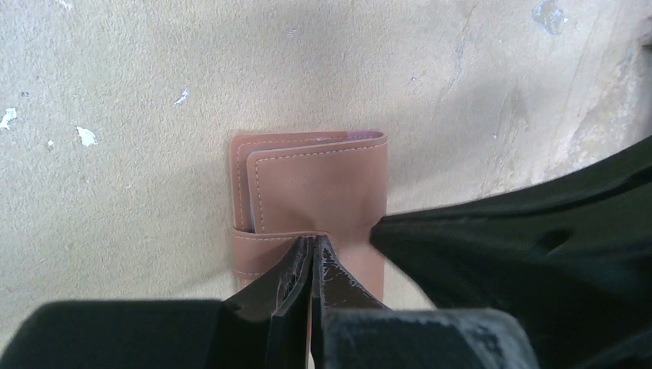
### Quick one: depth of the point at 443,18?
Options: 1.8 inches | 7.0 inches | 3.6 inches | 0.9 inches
7.0 inches

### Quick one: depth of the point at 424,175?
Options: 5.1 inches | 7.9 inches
7.9 inches

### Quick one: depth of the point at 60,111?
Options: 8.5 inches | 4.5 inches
4.5 inches

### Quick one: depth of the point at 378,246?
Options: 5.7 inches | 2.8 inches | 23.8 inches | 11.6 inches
5.7 inches

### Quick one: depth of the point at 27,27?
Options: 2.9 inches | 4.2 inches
4.2 inches

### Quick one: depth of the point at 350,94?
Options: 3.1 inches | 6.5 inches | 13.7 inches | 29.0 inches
6.5 inches

